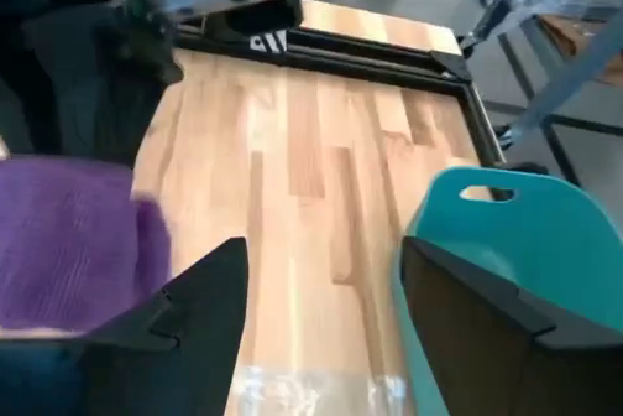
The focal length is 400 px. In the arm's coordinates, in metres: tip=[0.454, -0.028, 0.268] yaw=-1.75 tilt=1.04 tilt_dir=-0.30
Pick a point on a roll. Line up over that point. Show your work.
Roll: at (56, 256)
Where the gripper would land: below the picture
Offset right in the picture ≈ -0.078 m
Offset up in the picture ≈ 0.007 m
Picture right, in the arm's axes = (cos(yaw), sin(yaw)) = (cos(-1.75), sin(-1.75)) = (-0.178, -0.984)
Picture up, in the arm's axes = (-sin(yaw), cos(yaw)) = (0.984, -0.178)
Move = offset right * picture right + offset up * picture up = -0.078 * (-0.178, -0.984) + 0.007 * (0.984, -0.178) = (0.021, 0.076) m
Target = tip + move = (0.454, -0.028) + (0.021, 0.076) = (0.475, 0.048) m
Distance to move = sqrt(0.021^2 + 0.076^2) = 0.079 m
Already lined up (within 0.02 m)? 0.079 >= 0.02, so no
